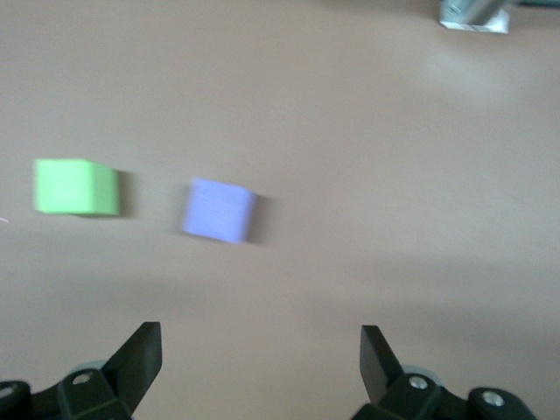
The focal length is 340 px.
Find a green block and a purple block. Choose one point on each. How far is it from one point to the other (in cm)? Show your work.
Green block: pixel (76, 186), depth ≈ 37.9 cm
Purple block: pixel (219, 210), depth ≈ 37.9 cm
Gap across the image ≈ 16.4 cm
Depth gap = 37.9 - 37.9 = 0.0 cm
Straight-line distance = sqrt(gap across the image^2 + depth gap^2) = sqrt(16.4^2 + 0.0^2) = 16.4 cm
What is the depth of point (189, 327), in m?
0.431
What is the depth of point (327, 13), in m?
0.447
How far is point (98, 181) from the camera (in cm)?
39.7
